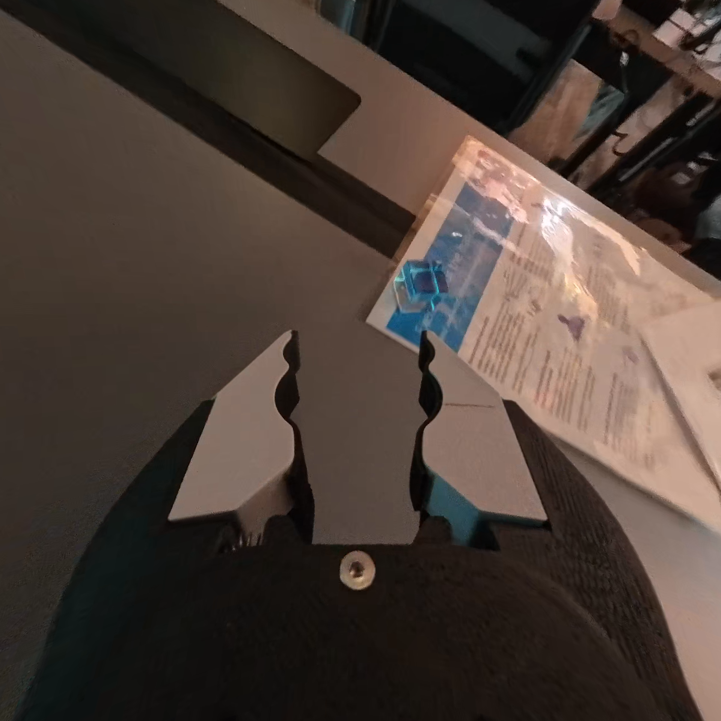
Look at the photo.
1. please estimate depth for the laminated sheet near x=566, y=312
Around 0.238 m.
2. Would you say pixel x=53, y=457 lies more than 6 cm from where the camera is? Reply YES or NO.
YES.
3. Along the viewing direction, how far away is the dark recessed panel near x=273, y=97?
Around 0.233 m.
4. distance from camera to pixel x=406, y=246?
Around 0.221 m.
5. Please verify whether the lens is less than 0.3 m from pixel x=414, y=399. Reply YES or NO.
YES.
